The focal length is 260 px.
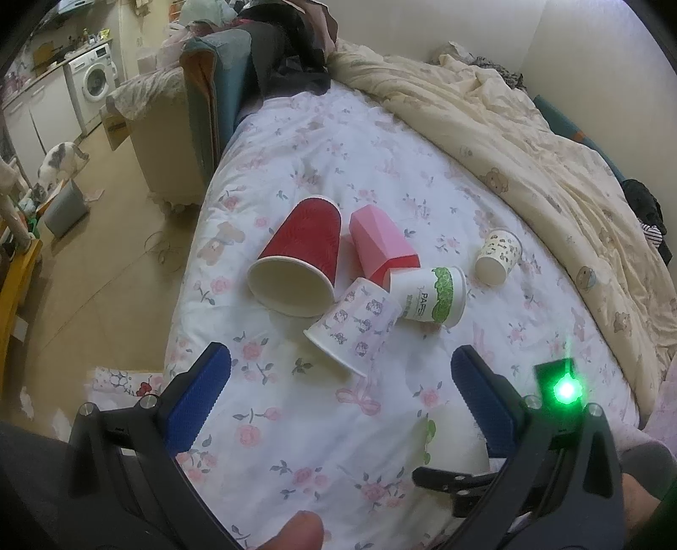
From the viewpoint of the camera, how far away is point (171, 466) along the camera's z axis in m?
0.043

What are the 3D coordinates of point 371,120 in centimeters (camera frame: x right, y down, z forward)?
(7.6, -37.2, 56.3)

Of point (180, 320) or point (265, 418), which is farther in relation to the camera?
point (180, 320)

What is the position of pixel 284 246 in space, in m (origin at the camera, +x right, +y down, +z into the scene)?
(-0.050, -0.023, 0.231)

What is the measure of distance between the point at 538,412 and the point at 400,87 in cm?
77.7

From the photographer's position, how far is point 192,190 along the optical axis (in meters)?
0.771

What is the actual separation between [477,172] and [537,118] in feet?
2.839

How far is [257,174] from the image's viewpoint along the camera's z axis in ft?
1.212

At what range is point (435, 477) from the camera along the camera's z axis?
0.145 meters

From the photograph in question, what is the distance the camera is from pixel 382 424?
0.228m

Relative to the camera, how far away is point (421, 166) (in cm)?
49.2

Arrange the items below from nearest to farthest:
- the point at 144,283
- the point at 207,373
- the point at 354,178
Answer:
the point at 207,373 → the point at 354,178 → the point at 144,283

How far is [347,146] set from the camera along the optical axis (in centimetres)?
46.9

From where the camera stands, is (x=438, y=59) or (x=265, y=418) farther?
(x=438, y=59)

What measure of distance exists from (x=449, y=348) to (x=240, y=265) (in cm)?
26.6

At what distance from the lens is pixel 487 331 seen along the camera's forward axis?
0.311m

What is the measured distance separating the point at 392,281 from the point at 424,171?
1.084 ft
